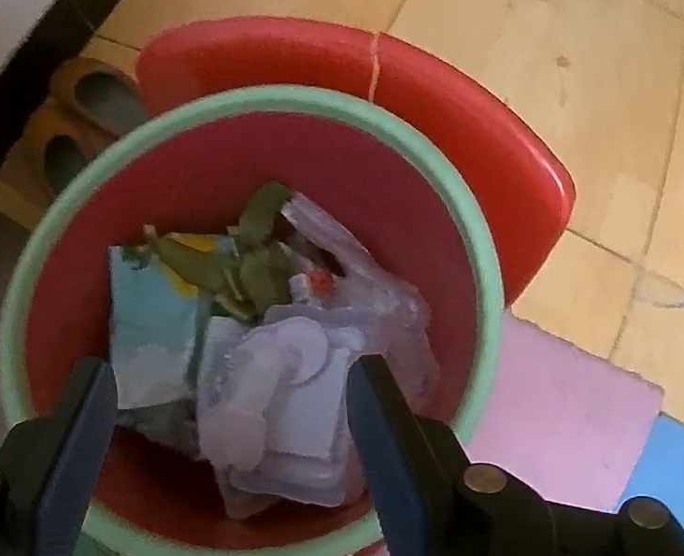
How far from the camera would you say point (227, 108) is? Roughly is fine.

The depth is 30 cm.

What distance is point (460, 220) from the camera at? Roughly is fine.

Around 27 cm.

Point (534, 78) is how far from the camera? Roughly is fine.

83 cm.

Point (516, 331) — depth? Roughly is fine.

It's about 72 cm away.

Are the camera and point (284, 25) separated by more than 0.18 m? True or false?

True

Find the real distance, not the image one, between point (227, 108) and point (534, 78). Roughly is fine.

Best guess: 68 cm.

